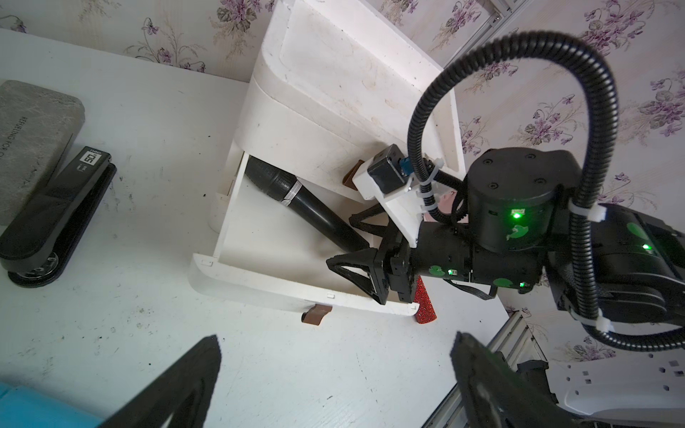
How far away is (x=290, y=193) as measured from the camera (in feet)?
1.010

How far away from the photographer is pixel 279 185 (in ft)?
0.985

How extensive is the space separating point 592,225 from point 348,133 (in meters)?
0.195

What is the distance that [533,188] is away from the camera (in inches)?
6.38

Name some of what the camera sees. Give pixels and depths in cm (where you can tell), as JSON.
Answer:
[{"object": "black stapler", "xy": [56, 221], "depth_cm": 23.2}, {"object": "black microphone", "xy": [314, 208], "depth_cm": 31.8}, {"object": "grey case", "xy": [33, 140]}]

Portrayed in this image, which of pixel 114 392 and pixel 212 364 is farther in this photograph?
pixel 114 392

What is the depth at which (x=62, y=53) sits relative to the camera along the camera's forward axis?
1.146 feet

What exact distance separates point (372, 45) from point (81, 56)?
0.435m

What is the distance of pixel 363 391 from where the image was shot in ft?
1.234

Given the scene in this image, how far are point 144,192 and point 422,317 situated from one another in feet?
1.691

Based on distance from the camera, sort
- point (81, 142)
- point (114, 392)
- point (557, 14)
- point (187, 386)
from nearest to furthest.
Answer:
point (187, 386), point (114, 392), point (81, 142), point (557, 14)

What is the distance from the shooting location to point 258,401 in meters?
0.300

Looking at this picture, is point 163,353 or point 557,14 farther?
point 557,14

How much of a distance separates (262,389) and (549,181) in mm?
364

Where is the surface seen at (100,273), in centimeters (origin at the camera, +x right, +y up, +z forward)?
(-27.0, -6.6, 27.2)

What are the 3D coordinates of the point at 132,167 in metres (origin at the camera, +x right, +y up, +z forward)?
(-0.287, 0.057, 0.335)

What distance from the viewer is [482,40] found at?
71.5cm

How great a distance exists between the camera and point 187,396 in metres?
0.076
